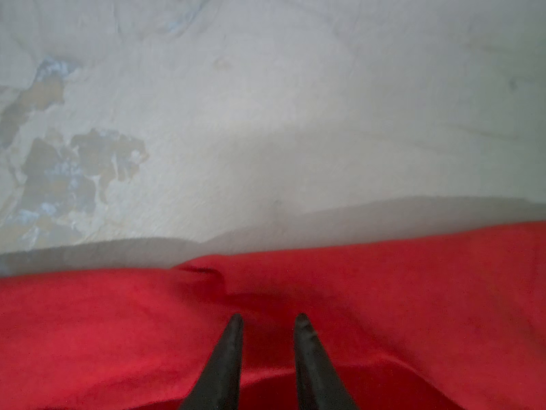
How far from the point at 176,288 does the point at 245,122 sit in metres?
0.080

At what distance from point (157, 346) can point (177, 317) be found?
0.046 feet

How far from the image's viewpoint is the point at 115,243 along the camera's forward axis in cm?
11.1

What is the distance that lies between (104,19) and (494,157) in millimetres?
215

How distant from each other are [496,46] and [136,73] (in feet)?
0.633

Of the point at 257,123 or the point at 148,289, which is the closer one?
the point at 148,289

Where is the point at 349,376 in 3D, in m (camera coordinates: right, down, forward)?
(0.032, 0.068, 0.098)

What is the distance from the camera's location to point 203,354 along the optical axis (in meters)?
0.096

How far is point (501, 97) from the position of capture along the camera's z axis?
0.407ft

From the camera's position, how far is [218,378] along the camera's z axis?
2.52 inches

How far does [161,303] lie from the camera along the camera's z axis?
0.315 feet

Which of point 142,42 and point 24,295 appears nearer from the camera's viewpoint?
point 24,295

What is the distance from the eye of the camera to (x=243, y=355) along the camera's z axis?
0.097 meters

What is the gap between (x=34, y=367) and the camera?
0.301ft

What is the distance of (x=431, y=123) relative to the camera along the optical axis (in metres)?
0.121

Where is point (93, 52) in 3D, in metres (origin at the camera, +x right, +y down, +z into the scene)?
(-0.093, -0.074, 0.117)
